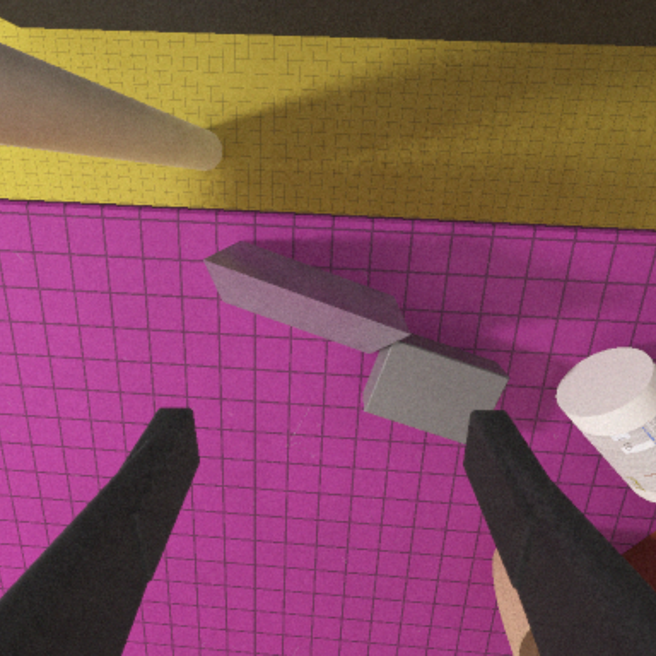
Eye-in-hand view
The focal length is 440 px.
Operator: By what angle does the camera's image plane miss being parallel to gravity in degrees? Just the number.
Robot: 72
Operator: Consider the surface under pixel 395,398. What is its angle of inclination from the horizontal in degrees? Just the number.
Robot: 0
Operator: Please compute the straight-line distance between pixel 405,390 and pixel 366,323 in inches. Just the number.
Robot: 3
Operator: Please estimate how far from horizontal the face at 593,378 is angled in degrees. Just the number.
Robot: 90
